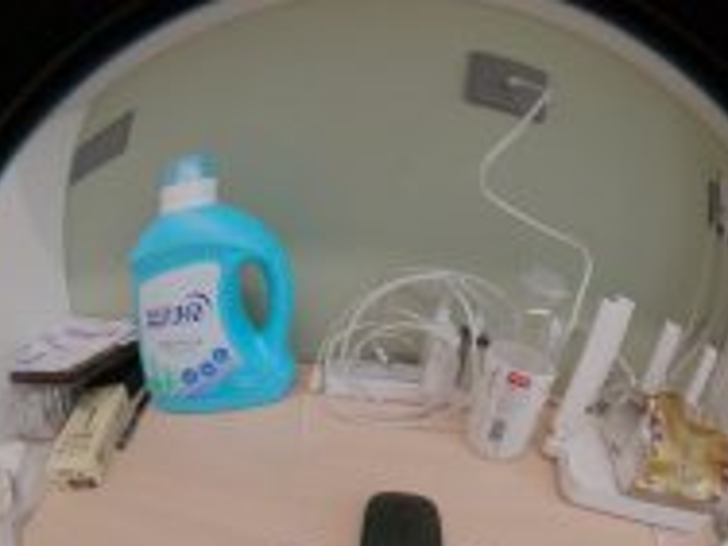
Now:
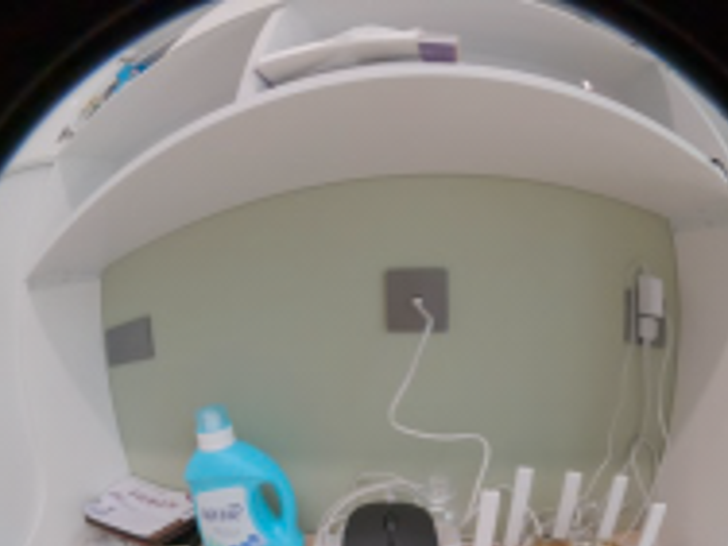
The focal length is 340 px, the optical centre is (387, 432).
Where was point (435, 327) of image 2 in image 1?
[530, 114]
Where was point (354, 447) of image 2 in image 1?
[392, 231]
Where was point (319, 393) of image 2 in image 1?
[354, 154]
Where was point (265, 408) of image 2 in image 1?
[265, 176]
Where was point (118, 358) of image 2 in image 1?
[82, 171]
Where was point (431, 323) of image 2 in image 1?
[526, 109]
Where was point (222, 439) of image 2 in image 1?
[197, 195]
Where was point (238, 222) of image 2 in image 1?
out of view
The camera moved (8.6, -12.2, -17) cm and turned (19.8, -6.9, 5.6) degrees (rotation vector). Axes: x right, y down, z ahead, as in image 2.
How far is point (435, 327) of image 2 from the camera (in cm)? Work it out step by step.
In image 1: (530, 114)
Lens distortion: too large to triangulate
Depth ≈ 46.3 cm
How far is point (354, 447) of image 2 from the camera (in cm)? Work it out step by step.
In image 1: (392, 231)
Lens distortion: too large to triangulate
Depth ≈ 54.7 cm
